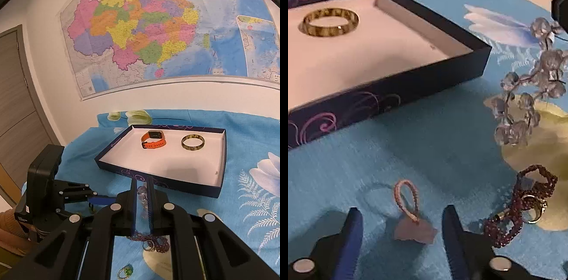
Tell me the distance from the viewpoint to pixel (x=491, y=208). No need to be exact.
Looks like 0.15 m.

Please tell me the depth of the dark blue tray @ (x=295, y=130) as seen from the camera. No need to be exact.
About 0.14 m.

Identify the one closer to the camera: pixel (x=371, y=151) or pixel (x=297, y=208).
Pixel (x=297, y=208), I think.

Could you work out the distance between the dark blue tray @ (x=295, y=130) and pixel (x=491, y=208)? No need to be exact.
~0.12 m

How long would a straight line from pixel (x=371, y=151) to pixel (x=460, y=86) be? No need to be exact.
My estimate is 0.10 m.

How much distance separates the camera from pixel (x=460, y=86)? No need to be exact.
Close to 0.22 m.

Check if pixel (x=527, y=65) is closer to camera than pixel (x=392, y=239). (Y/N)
N

